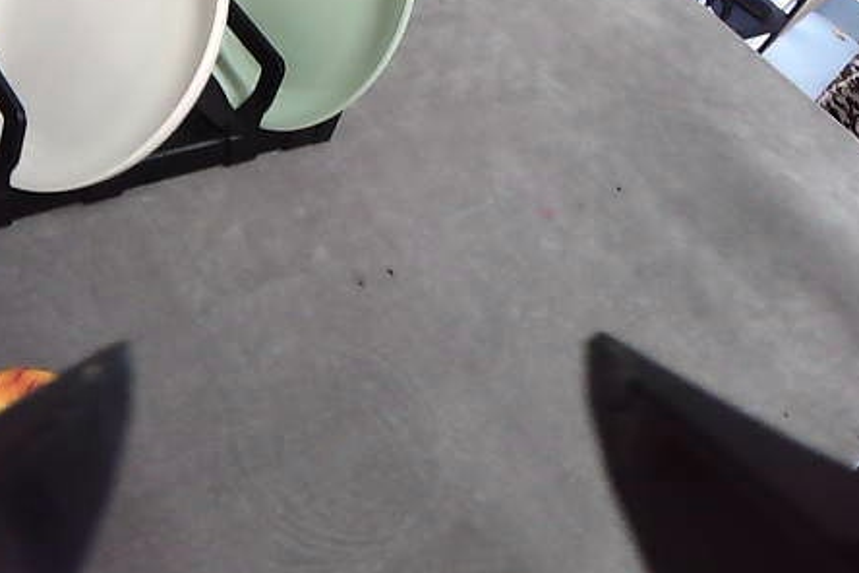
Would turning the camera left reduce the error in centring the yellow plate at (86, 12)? yes
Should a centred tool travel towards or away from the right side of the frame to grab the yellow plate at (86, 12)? away from
